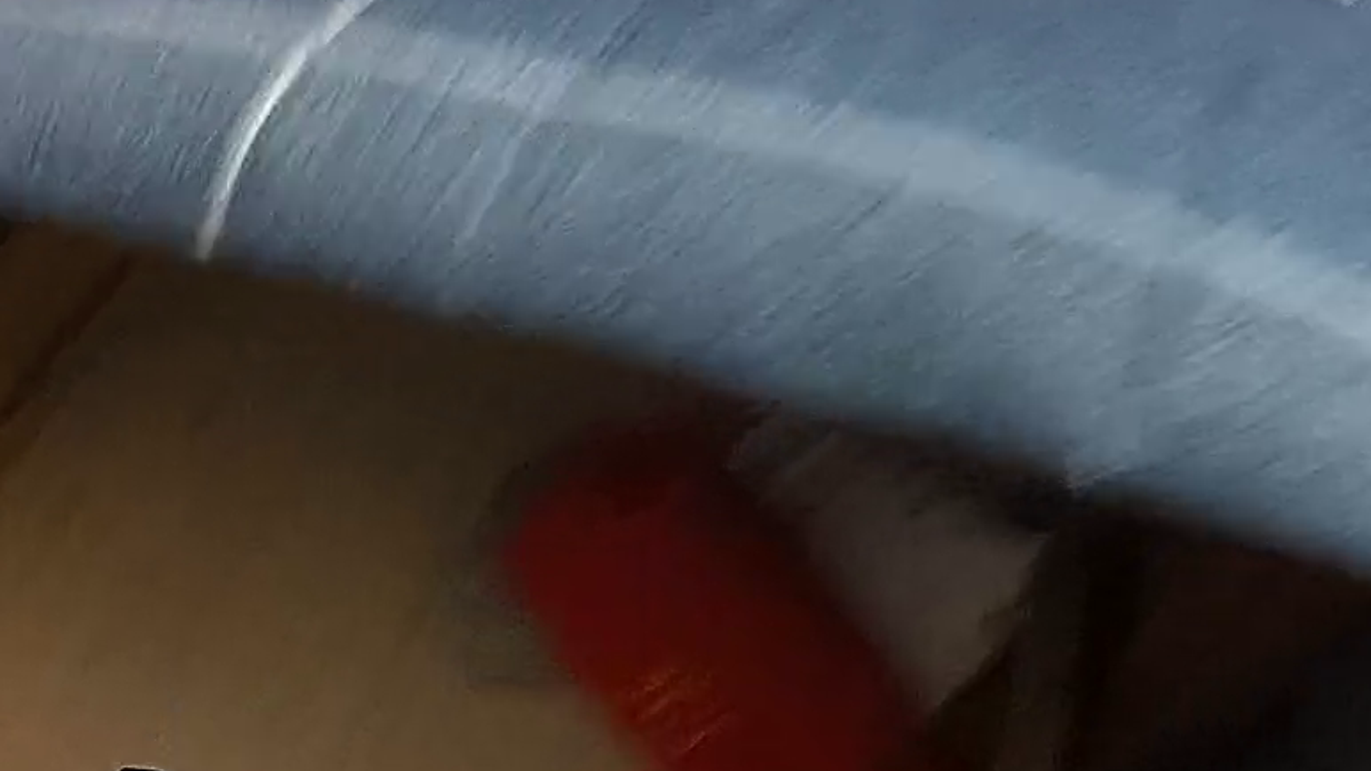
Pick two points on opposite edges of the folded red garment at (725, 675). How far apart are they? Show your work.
Actual span: about 6.3 cm
Edges: (637, 753), (833, 583)
Apparent span = sqrt((833 - 637)^2 + (753 - 583)^2) = 259 px
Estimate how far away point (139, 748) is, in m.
0.302
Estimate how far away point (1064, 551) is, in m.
0.258
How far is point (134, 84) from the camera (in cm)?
11.7
